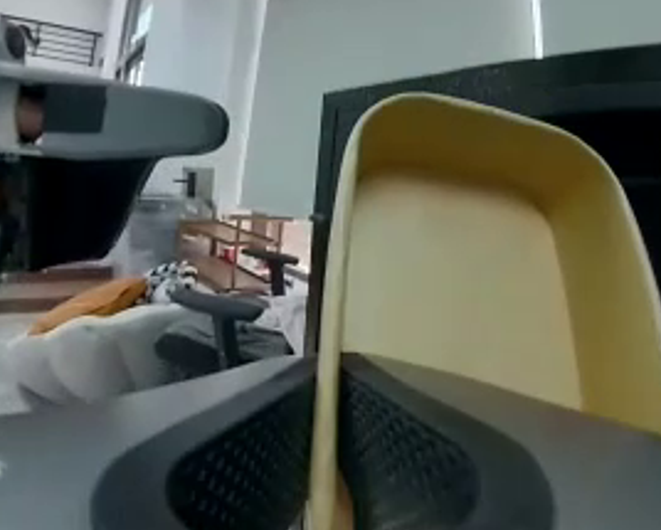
What distance is there between the container seen at (492, 257) and the point at (151, 371)?
Answer: The direct distance between the container seen at (492, 257) and the point at (151, 371) works out to 155cm.
What distance is there between the point at (649, 72) and the point at (494, 55)?
Answer: Between the point at (649, 72) and the point at (494, 55), the distance is 136cm.
For my depth test, please say which of the point at (353, 104) and the container seen at (492, 257) is the farther object.
Answer: Between the point at (353, 104) and the container seen at (492, 257), the greater distance from the camera belongs to the point at (353, 104).
how far away is the point at (472, 1) from the camera in this shot
Answer: The point at (472, 1) is at a depth of 123cm.
Given the point at (287, 18) and the point at (151, 371), return the one closer to the camera.
Answer: In this photo, of the point at (287, 18) and the point at (151, 371), the one closer to the camera is the point at (151, 371).
Judge whether the point at (649, 72) lies more than 6cm away from the camera. Answer yes or no.
Answer: yes
Checking: how far is the point at (38, 141) from my camera right now?
Answer: The estimated depth of the point at (38, 141) from the camera is 12cm.
